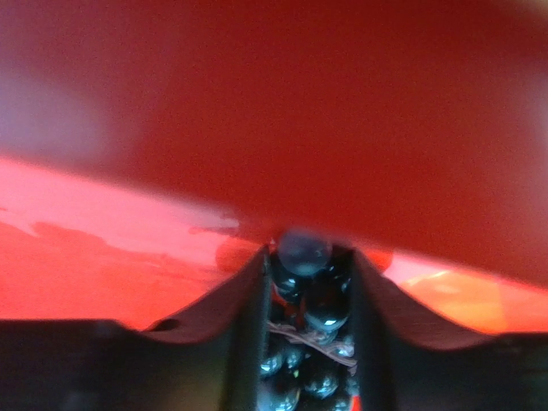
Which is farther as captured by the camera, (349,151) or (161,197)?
(161,197)

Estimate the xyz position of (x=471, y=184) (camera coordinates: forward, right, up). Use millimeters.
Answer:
(117, 66, 7)

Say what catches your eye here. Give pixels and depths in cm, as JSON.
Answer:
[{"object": "grapes", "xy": [310, 318], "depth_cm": 12.2}]

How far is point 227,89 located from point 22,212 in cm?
10.6

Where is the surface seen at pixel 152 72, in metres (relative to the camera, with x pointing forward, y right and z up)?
(0.103, -0.032, 0.035)

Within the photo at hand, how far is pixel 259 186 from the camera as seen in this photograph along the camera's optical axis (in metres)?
0.125

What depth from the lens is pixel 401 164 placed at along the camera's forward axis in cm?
11.2

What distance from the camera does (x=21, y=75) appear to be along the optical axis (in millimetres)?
107

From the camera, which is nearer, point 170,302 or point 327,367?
point 327,367

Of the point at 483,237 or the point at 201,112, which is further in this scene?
the point at 483,237

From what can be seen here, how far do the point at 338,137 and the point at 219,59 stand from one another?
3.8 centimetres

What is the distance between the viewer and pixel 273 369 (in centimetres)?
13.3

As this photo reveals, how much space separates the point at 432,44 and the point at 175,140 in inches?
3.09

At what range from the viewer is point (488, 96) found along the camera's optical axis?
3.68 inches

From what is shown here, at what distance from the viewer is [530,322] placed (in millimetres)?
206

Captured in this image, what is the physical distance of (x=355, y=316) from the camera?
0.381 ft

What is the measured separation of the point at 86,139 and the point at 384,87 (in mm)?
92

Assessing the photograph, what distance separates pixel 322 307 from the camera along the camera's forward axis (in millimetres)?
121
